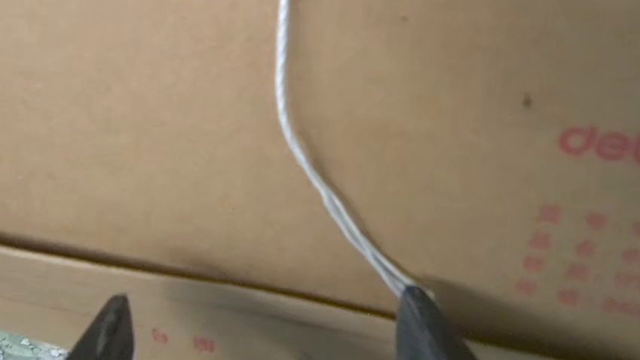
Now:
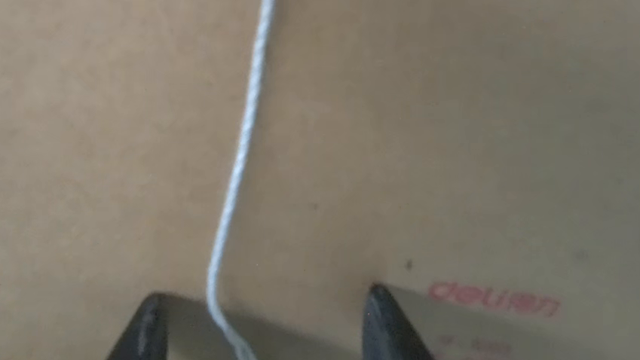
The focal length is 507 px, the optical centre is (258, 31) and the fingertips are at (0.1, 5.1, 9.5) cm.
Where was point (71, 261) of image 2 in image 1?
[175, 100]
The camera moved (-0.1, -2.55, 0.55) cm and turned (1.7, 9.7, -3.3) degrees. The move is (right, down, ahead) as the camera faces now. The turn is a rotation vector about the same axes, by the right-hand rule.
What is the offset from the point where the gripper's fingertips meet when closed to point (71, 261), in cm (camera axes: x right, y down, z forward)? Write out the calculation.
Same point in image 1: (175, 100)
Lens distortion: small
With the camera's turn undone = (175, 100) rotated by (-1.7, -9.7, 3.3) degrees = (78, 111)
Shift in y = 111 - 261 = -150 px
Pixels from centre = 111 - 31 = 80 px
Depth = (focal length * move down - pixels from centre * move ahead) / shift = (507 * (-2.55) - 80 * 0.55) / (-150) = (-1292.85 - 44) / (-150) = -1336.85 / (-150) = 8.9 cm
Right of the camera ~ -3.3 cm
Down from the camera ~ 3.8 cm
Offset = (right, down, depth) - fingertips = (-3.3, 3.8, 8.9) - (0.1, 5.1, 9.5) = (-3.4, -1.3, -0.6) cm
Between the fingers? maybe
